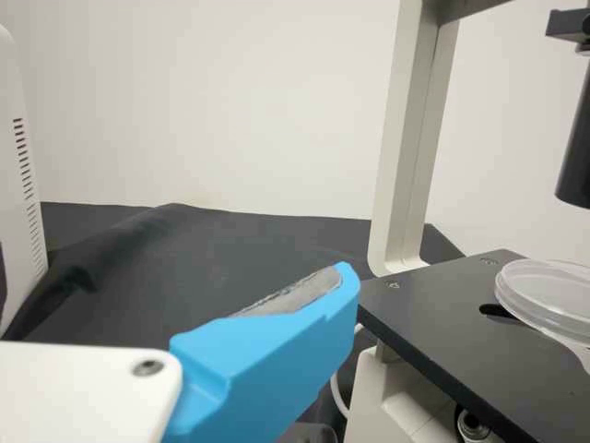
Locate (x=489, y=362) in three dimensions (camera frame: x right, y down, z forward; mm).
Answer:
(97, 68, 198)

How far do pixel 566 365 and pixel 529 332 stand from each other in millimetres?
29

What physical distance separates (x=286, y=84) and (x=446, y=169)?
1.334ft

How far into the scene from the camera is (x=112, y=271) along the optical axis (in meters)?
0.621

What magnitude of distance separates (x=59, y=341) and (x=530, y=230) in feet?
3.123

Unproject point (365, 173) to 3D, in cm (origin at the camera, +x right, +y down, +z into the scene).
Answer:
(17.7, -11.5, 95.4)

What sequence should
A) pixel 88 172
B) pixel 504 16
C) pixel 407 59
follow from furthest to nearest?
pixel 88 172
pixel 504 16
pixel 407 59

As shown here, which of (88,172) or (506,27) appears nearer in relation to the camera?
(506,27)

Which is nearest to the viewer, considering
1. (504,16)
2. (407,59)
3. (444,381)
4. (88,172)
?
(444,381)

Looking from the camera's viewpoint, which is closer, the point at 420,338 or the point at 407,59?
the point at 420,338

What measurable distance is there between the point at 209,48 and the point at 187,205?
375 mm

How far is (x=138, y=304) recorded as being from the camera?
56.6cm

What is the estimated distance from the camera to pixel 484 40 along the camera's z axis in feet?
2.665

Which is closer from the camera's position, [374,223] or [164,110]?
[374,223]

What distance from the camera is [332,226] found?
2.876 feet

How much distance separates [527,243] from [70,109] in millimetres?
1133

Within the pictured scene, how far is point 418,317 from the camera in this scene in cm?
23.3

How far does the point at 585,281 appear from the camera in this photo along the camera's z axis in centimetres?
25.1

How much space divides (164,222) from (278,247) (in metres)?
0.248

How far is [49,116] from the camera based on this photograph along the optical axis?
39.03 inches

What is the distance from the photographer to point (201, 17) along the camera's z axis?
873 mm

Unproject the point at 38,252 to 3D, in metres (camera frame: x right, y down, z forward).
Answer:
(-0.352, 0.042, 0.565)

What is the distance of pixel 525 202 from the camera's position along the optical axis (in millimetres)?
913
